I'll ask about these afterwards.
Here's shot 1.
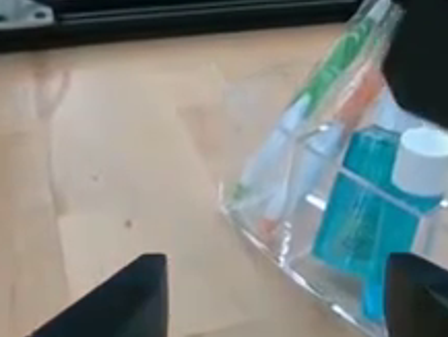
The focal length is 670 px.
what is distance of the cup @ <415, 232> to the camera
~284 mm
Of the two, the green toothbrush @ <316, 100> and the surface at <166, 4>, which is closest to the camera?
the green toothbrush @ <316, 100>
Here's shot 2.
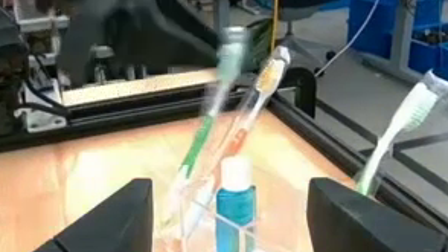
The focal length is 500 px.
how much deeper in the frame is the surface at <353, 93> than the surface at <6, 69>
~2415 mm
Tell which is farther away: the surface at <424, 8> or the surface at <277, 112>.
the surface at <424, 8>
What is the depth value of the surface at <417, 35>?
~3224 mm
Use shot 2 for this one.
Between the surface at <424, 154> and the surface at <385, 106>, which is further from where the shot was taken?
the surface at <385, 106>
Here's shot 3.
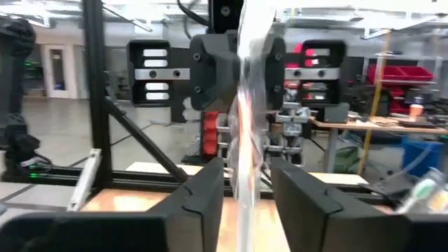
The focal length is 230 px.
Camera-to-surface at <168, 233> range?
~35 mm
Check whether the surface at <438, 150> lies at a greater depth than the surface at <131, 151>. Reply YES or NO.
NO
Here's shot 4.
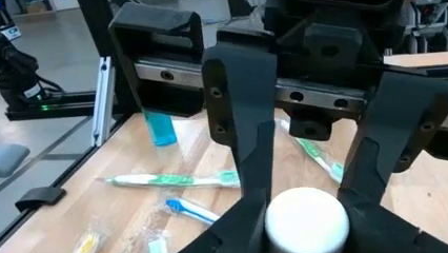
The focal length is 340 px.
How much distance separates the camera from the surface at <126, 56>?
~158 mm
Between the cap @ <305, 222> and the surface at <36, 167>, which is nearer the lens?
the cap @ <305, 222>
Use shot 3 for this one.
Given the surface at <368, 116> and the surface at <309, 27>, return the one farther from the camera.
the surface at <309, 27>
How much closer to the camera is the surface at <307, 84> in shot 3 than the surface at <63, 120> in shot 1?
246 mm
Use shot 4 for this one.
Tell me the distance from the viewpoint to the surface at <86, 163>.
~522 mm
